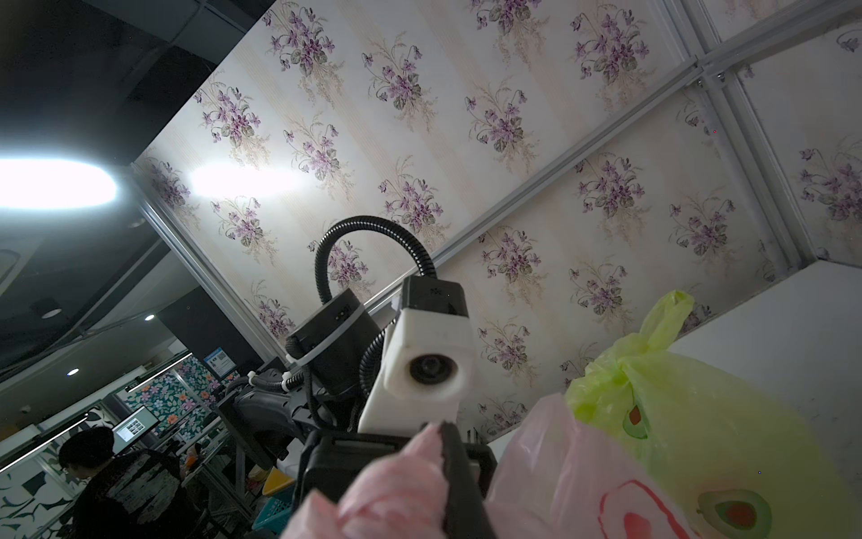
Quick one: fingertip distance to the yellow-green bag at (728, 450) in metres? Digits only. 0.331
